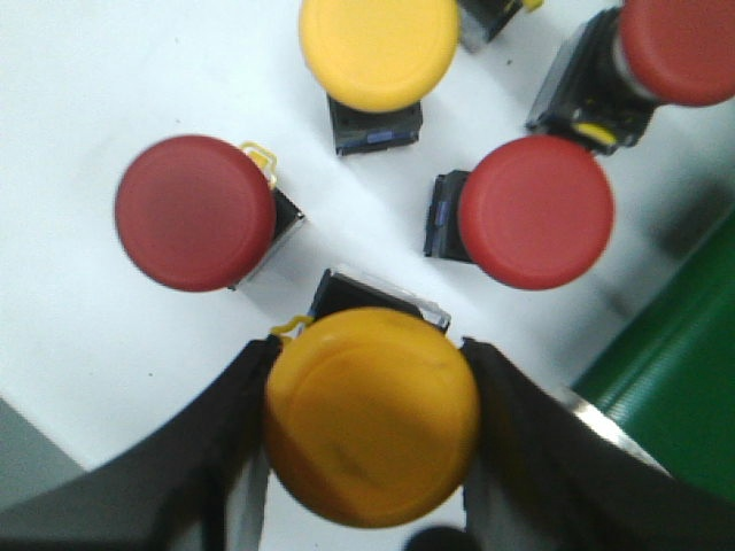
which way does the red button seen at [195, 207] need to move to get to the outer yellow button seen at [373, 402]? left or right?

Right

Quick check: is the outer yellow button seen at [373, 402] less than 8.4 centimeters wide? Write 1 for yes and 0 for no.

1

Regarding the picture, is the red button seen at [195, 207] down or up from the outer yellow button seen at [373, 402]?

Up

Would a 5.8 centimeters gap between the fingers be too small for the red button seen at [195, 207]? Write 1 for yes and 0 for no.

0

